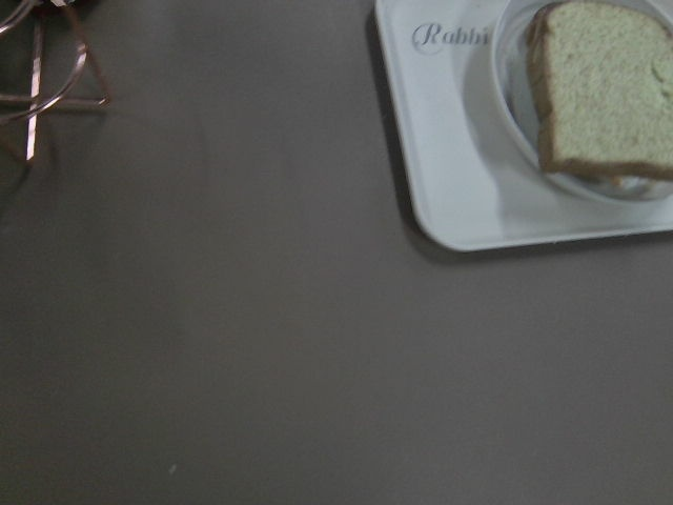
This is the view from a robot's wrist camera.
Q: Which one is closer up, pixel 369,87 or pixel 97,466?
A: pixel 97,466
Q: What is the true 3D distance from pixel 332,137 to pixel 587,385 (mm)?
A: 252
Q: what depth is pixel 332,137 at
(in mm)
A: 339
Q: For this image, determine the depth of pixel 459,192. (in mm)
A: 350
Q: Distance of pixel 300,108 from the lens (mm)?
A: 339
Q: Where along the depth axis is pixel 668,288, counting from the camera (mm)?
A: 382
Q: depth of pixel 587,385
(in mm)
A: 347
